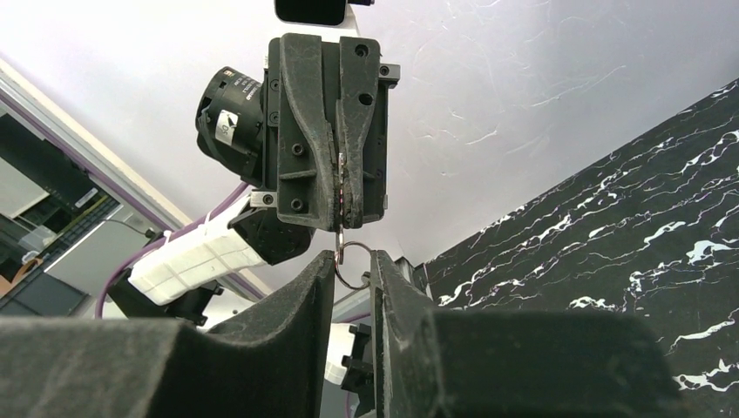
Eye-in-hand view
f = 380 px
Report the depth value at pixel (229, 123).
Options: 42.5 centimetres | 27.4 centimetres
27.4 centimetres
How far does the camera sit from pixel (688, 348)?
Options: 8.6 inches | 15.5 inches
15.5 inches
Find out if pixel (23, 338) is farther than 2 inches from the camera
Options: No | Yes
No
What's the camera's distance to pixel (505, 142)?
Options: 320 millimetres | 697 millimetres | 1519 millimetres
697 millimetres
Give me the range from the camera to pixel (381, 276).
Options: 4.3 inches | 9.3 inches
4.3 inches
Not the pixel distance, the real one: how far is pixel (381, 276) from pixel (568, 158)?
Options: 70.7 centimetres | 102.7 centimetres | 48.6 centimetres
70.7 centimetres
